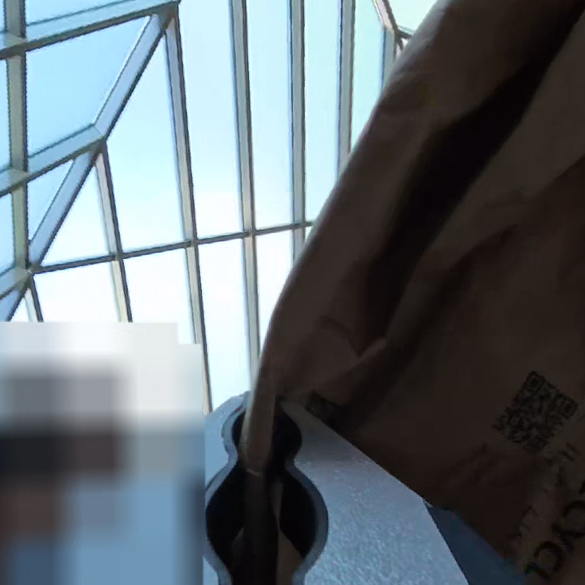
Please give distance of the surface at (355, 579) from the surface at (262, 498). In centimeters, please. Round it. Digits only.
4

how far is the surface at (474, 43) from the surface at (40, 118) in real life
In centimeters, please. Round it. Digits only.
492

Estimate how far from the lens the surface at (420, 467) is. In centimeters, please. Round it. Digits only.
13

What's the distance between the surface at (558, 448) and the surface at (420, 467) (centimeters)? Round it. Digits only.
3

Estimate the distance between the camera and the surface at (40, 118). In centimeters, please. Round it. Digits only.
454

